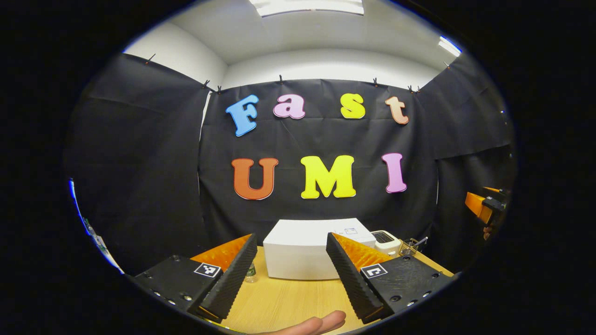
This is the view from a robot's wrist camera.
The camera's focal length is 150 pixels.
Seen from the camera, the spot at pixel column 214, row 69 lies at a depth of 40.9 in.
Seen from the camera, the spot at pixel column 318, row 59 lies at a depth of 44.4 in.
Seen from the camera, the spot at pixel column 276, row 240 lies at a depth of 17.8 in.
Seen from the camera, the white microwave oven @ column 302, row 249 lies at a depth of 16.5 in.
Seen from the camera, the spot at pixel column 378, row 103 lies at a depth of 35.8 in.
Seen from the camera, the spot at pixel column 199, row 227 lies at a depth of 30.2 in.
